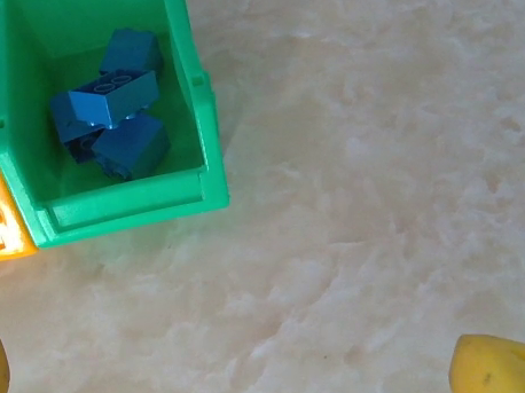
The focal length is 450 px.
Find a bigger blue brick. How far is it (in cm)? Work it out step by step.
Position in the image: (120, 92)
Opposite edges: (81, 114), (156, 77)
Span in pixels = sqrt((156 - 81)^2 + (114 - 77)^2) = 84 px
True span: about 5.5 cm
Depth = focal length * true span / span in pixels = 450 * 5.5 / 84 = 29.5 cm
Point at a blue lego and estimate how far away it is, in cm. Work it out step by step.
Position in the image: (133, 50)
Opposite edges: (105, 51), (159, 50)
Span in pixels = sqrt((159 - 105)^2 + (51 - 50)^2) = 54 px
True span: about 3.8 cm
Depth = focal length * true span / span in pixels = 450 * 3.8 / 54 = 31.7 cm
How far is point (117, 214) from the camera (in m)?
0.270
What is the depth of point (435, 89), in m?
0.330
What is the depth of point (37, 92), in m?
0.303
